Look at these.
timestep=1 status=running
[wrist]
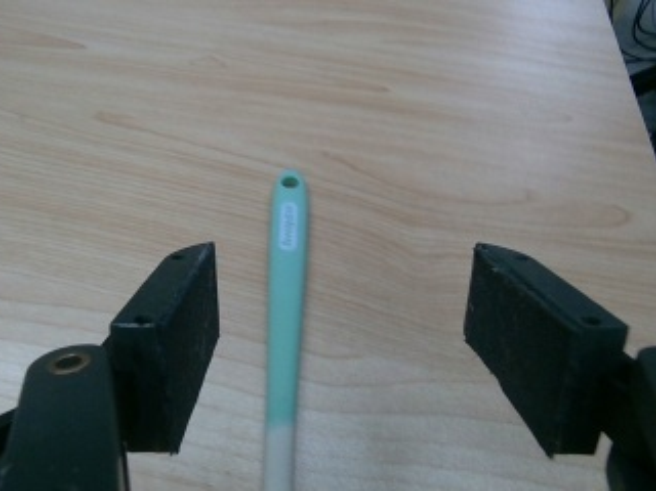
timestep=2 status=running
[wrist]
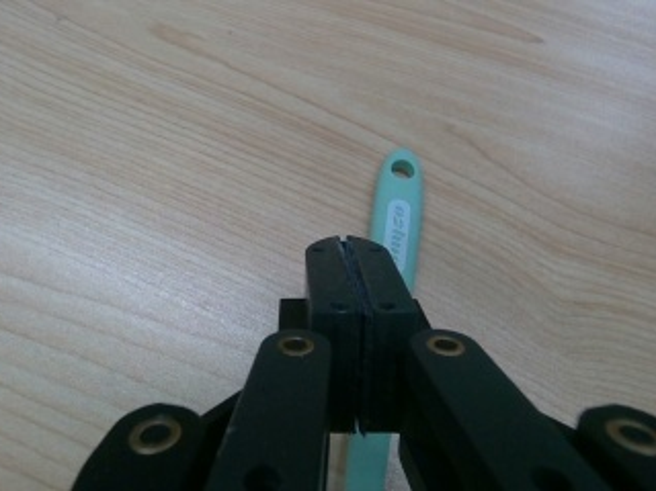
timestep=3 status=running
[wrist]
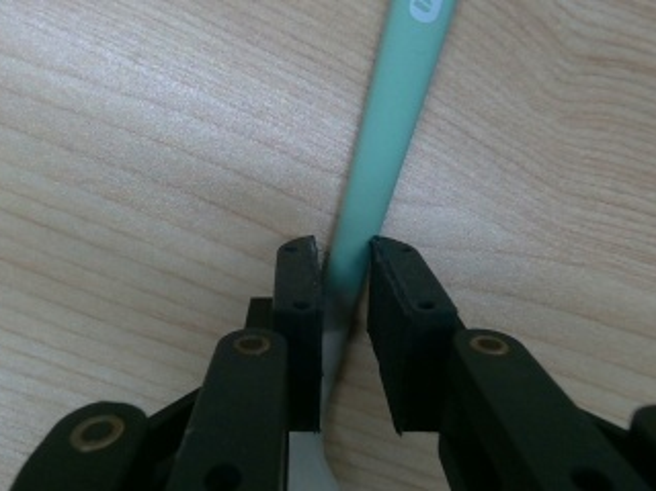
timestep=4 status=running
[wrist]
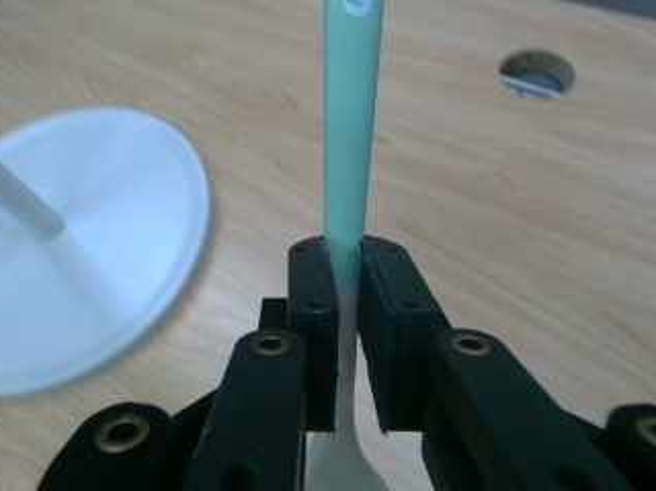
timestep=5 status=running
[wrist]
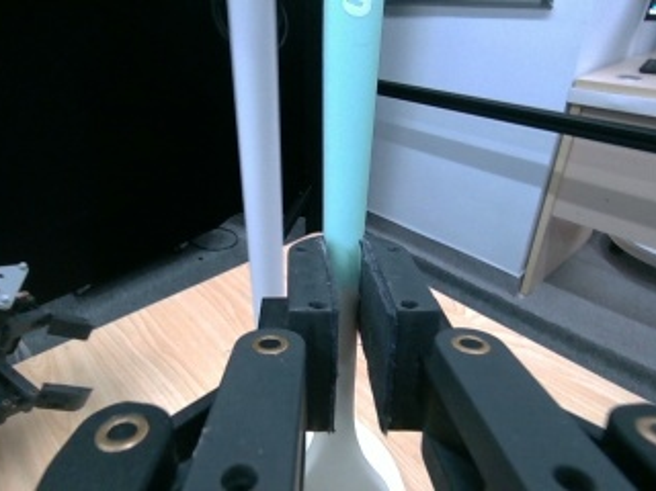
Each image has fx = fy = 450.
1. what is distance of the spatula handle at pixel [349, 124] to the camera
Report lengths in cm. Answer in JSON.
{"value_cm": 8.6}
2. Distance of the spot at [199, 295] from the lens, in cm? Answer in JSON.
{"value_cm": 61.3}
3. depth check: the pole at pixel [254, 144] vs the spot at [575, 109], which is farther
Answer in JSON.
{"value": "spot at [575, 109]"}
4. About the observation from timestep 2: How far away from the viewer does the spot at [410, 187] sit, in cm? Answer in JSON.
{"value_cm": 13.9}
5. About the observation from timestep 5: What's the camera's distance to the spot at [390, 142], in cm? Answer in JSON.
{"value_cm": 172.4}
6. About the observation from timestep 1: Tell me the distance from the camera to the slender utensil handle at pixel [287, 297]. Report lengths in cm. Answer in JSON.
{"value_cm": 15.9}
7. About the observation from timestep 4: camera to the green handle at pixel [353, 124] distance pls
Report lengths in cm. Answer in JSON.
{"value_cm": 8.4}
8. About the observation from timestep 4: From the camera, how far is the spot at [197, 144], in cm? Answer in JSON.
{"value_cm": 30.7}
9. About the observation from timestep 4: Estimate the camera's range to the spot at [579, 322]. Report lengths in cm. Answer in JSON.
{"value_cm": 22.8}
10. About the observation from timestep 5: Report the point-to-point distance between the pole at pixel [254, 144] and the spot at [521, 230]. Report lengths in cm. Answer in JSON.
{"value_cm": 144.7}
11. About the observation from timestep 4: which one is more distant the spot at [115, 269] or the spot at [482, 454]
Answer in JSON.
{"value": "spot at [115, 269]"}
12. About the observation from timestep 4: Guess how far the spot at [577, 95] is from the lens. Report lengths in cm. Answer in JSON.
{"value_cm": 30.0}
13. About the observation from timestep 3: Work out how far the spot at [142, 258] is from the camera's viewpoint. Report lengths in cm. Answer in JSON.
{"value_cm": 10.4}
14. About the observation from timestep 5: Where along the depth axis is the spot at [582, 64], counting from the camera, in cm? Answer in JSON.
{"value_cm": 125.6}
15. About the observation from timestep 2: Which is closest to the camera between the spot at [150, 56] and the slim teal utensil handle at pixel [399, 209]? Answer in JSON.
{"value": "slim teal utensil handle at pixel [399, 209]"}
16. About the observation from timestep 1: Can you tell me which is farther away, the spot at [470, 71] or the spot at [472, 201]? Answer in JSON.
{"value": "spot at [470, 71]"}
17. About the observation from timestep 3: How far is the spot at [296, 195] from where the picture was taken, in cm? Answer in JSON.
{"value_cm": 10.8}
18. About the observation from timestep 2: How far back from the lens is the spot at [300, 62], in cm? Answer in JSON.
{"value_cm": 16.3}
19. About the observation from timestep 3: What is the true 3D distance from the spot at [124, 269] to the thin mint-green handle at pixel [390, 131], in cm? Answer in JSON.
{"value_cm": 7.1}
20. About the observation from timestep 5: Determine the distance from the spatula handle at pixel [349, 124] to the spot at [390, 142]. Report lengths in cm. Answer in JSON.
{"value_cm": 169.6}
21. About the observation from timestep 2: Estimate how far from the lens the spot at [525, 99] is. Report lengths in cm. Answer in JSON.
{"value_cm": 16.6}
